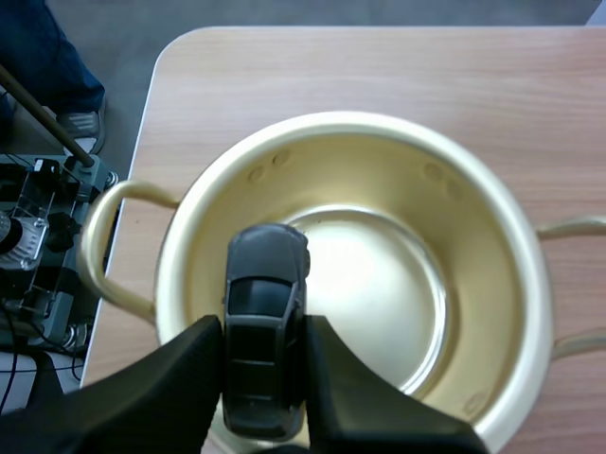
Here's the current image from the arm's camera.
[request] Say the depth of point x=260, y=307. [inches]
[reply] 4.1 in
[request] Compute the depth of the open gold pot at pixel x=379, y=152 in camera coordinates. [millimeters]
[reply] 199 mm
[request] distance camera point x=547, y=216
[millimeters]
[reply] 242 mm
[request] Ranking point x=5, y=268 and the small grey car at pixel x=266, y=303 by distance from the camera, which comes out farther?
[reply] Point x=5, y=268
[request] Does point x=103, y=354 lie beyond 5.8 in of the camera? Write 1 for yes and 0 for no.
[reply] 1
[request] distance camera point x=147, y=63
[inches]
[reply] 53.5 in
